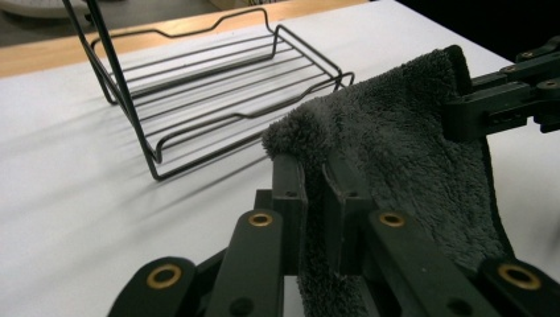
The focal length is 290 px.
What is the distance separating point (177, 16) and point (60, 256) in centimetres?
177.3

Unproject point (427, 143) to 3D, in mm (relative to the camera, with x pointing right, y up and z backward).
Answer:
(83, 9, -161)

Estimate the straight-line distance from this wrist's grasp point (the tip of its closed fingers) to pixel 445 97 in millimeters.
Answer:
100

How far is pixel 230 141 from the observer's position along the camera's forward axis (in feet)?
0.867

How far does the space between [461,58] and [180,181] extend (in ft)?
0.671

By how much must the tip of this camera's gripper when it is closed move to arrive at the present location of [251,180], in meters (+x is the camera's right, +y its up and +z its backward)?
(-0.034, -0.011, -0.126)

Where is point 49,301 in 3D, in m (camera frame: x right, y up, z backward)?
(-0.133, -0.082, -0.163)

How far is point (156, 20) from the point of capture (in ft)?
5.195

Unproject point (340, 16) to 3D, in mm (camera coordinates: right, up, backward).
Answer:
(104, 247, -496)

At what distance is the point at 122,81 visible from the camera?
15.4cm

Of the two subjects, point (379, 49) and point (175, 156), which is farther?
point (379, 49)

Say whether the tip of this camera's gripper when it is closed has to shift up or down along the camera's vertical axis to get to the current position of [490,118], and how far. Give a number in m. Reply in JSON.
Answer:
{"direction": "up", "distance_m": 0.029}

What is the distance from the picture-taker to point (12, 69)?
0.307m

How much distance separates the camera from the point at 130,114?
17.2 centimetres

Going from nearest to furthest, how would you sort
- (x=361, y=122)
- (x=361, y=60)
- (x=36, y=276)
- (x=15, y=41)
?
(x=361, y=122), (x=36, y=276), (x=361, y=60), (x=15, y=41)

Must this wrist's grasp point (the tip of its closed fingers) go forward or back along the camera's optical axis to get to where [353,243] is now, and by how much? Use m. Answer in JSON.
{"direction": "back", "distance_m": 0.039}

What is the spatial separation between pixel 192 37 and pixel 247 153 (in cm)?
23.1

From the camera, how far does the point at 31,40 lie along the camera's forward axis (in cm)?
129.4

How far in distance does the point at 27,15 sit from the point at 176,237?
1.722m

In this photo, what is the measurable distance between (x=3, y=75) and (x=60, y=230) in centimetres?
22.4

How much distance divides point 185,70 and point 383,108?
0.248m

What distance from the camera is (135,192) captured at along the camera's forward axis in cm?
21.7

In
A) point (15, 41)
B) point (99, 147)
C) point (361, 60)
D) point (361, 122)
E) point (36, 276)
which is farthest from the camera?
point (15, 41)

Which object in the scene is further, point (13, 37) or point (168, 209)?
point (13, 37)

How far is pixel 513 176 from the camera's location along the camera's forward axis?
290 millimetres

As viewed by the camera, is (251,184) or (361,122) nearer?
(361,122)

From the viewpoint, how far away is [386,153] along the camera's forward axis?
0.151m
